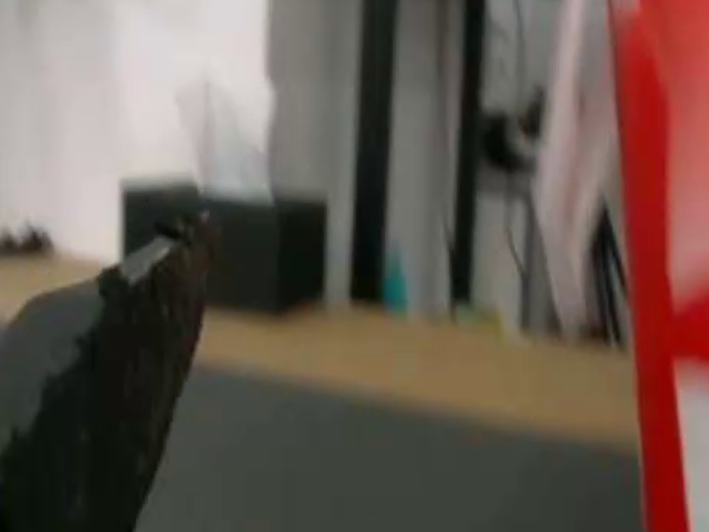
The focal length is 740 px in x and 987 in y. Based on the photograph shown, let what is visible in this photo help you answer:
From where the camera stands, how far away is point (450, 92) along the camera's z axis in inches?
58.88

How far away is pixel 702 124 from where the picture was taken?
21.0cm

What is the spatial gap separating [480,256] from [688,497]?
1.71 m

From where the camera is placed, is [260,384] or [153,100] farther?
[153,100]

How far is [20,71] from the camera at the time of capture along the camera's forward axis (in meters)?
1.09

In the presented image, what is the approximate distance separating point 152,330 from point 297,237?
0.75 metres

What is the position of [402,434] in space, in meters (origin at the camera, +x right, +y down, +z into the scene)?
(0.039, 0.095, 0.566)

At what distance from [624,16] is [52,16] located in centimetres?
96.9

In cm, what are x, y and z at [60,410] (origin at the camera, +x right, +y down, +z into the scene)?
(-3.1, 1.2, 8.7)

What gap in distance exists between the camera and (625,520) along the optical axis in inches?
17.93

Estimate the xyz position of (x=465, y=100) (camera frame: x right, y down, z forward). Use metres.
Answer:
(0.231, -0.256, 1.509)

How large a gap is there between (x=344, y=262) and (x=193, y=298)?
0.98 metres

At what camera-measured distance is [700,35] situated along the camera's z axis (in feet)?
0.70

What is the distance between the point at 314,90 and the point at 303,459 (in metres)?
0.61

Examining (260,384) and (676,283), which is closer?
(676,283)

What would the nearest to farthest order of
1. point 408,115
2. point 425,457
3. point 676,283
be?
point 676,283 < point 425,457 < point 408,115

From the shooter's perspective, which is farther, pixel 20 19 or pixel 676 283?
pixel 20 19

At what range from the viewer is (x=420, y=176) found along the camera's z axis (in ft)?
4.54

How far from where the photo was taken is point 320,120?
1.08m

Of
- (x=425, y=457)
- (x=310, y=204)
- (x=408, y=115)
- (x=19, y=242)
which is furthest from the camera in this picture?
(x=408, y=115)

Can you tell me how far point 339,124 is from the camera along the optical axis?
113.5 cm

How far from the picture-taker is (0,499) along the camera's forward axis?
0.254ft

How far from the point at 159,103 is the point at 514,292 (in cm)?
126.0
